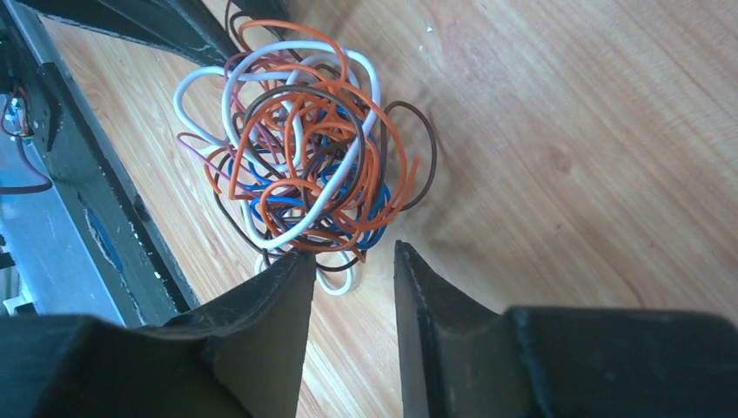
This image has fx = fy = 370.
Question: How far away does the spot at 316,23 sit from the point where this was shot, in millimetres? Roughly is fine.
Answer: 162 millimetres

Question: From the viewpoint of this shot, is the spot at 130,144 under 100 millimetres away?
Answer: no

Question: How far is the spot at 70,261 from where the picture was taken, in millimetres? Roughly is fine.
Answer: 464 millimetres

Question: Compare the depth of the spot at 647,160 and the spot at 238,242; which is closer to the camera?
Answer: the spot at 647,160

